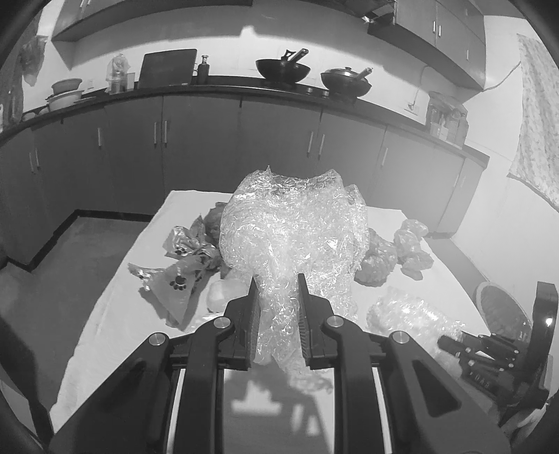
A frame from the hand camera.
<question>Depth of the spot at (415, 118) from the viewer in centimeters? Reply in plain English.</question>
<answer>The distance between the camera and the spot at (415, 118) comes out to 143 cm.</answer>
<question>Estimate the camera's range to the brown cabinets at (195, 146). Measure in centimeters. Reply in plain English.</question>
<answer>The distance between the camera and the brown cabinets at (195, 146) comes out to 92 cm.</answer>
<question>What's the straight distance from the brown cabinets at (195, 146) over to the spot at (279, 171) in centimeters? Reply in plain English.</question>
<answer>In the real scene, the brown cabinets at (195, 146) and the spot at (279, 171) are separated by 43 cm, point to point.</answer>
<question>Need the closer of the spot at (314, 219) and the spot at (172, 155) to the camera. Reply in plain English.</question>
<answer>Comparing the spot at (314, 219) with the spot at (172, 155), the nearer to the camera is the spot at (314, 219).</answer>
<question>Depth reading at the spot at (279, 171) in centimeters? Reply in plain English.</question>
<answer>The range from the camera to the spot at (279, 171) is 105 cm.</answer>
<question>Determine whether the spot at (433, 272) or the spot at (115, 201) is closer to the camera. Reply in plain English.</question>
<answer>Of the two, the spot at (433, 272) and the spot at (115, 201), the one nearest the camera is the spot at (433, 272).</answer>
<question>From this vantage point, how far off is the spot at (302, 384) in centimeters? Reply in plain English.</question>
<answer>From where the picture was taken, the spot at (302, 384) is about 16 cm away.</answer>
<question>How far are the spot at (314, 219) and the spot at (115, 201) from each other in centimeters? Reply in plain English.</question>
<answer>The 3D distance between the spot at (314, 219) and the spot at (115, 201) comes to 131 cm.</answer>
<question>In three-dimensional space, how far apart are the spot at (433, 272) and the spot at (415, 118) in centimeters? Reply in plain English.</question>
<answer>A straight line from the spot at (433, 272) to the spot at (415, 118) would be 177 cm long.</answer>
